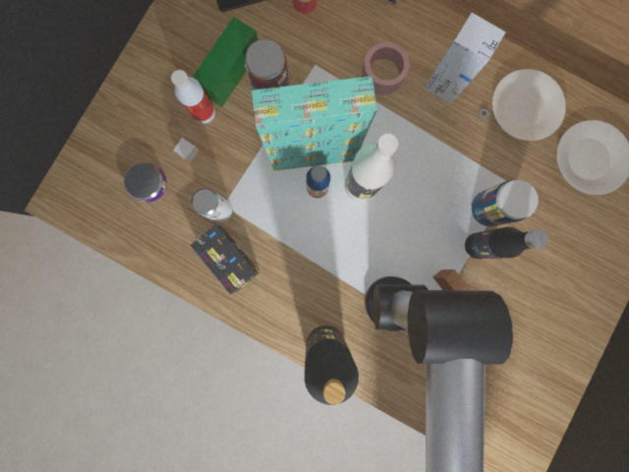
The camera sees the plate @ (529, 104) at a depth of 87.6 centimeters.
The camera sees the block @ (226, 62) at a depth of 80.3 centimeters.
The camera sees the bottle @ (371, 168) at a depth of 63.6 centimeters.
